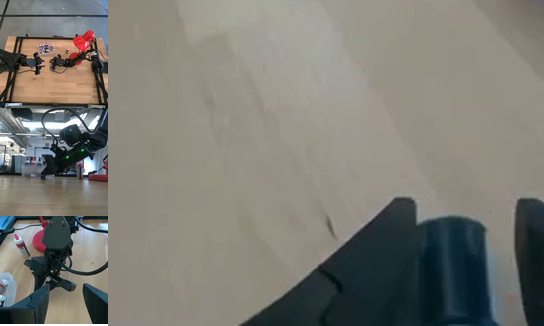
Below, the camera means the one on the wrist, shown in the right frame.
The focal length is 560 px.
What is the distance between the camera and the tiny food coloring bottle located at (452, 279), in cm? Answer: I'd estimate 9.4 cm.
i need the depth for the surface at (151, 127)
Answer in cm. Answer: About 16.7 cm from the camera.
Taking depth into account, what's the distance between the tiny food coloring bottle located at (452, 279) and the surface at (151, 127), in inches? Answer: It's about 4.2 in.
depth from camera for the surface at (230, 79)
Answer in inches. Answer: That's 6.9 in.
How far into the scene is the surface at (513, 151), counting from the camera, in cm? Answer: The camera is 14.1 cm from the surface at (513, 151).
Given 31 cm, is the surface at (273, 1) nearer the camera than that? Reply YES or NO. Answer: YES
